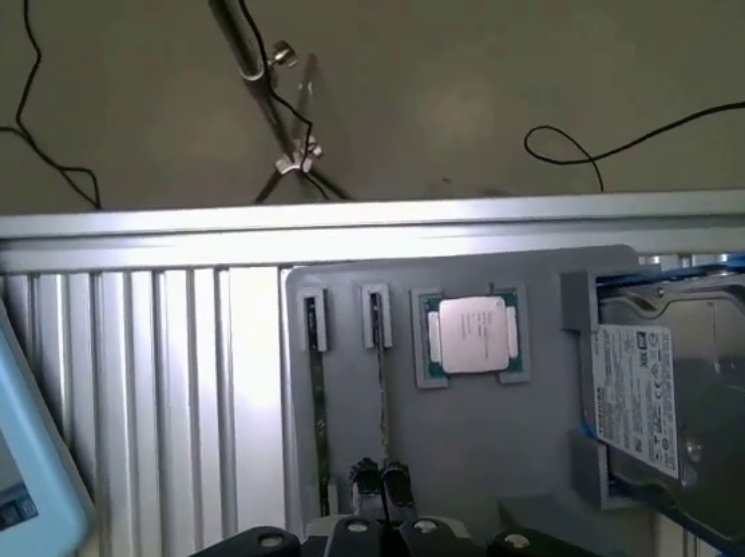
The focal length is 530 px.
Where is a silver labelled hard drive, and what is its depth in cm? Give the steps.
Location: (665, 401)
Opposite edges: (678, 281), (678, 520)
Apparent size = 520 - 281 = 239 px
Physical size ≈ 9.7 cm
Depth = focal length × physical size / apparent size = 530 × 9.7 / 239 = 21.5 cm
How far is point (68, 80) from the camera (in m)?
1.19
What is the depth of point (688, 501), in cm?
20.2
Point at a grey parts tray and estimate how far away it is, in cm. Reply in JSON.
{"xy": [496, 456], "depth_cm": 30.6}
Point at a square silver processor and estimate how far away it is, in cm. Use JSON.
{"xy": [472, 334], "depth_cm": 29.3}
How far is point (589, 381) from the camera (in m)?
0.29
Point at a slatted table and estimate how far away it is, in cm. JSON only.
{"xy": [174, 388], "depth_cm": 32.2}
